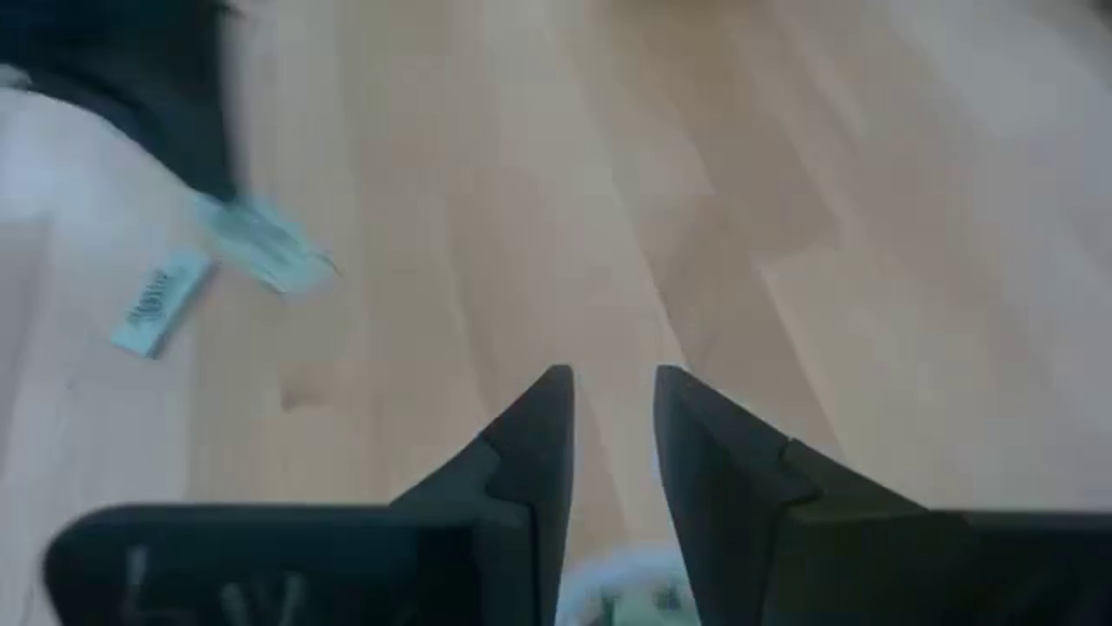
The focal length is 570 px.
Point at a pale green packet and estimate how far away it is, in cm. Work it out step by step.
Location: (264, 244)
Edges: (243, 266), (280, 216)
Size in pixels = √((280 − 243)² + (266 − 216)²) = 62 px
True size ≈ 2.9 cm
Depth = focal length × true size ÷ size in pixels = 570 × 2.9 ÷ 62 = 26.7 cm
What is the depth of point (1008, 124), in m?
0.28
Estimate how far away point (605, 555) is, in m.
0.22
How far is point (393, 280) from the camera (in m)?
0.29
